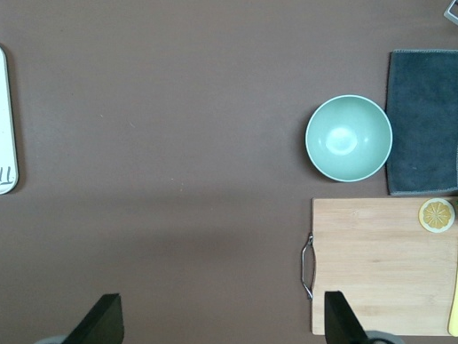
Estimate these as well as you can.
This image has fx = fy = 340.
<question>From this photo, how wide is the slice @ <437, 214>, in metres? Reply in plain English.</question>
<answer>Something like 0.059 m.</answer>
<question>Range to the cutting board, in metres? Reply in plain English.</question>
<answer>The depth is 0.579 m.</answer>
